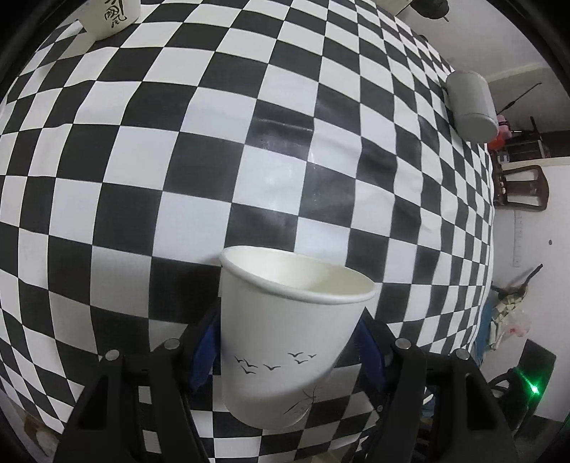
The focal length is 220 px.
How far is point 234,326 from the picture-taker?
79mm

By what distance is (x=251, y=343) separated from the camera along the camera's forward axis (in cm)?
7.5

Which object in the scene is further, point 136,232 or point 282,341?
point 136,232

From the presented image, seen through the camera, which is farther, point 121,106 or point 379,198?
point 379,198

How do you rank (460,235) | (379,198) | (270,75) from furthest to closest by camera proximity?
(460,235), (379,198), (270,75)

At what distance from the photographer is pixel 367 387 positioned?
170 millimetres

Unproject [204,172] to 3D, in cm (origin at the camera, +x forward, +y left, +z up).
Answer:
(11.9, 4.6, 3.4)

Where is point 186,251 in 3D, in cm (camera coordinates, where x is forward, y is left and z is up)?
(11.5, 5.6, -1.1)

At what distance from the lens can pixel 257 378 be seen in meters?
0.076

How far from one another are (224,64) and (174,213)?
111 millimetres

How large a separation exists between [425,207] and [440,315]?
0.464ft

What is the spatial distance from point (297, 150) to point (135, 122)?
109mm

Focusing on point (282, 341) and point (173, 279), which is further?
point (173, 279)

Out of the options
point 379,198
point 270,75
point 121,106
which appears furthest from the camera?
point 379,198

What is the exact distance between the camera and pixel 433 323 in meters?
0.205

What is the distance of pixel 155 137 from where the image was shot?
0.107m

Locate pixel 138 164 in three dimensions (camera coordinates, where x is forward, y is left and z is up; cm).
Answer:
(10.4, 8.6, 4.0)

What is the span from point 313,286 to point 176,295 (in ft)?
0.265

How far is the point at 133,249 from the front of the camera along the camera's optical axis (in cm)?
10.4

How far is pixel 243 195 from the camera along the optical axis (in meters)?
0.127

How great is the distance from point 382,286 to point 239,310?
134 millimetres

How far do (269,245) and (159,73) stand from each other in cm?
14.4

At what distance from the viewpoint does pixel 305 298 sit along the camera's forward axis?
2.69 inches
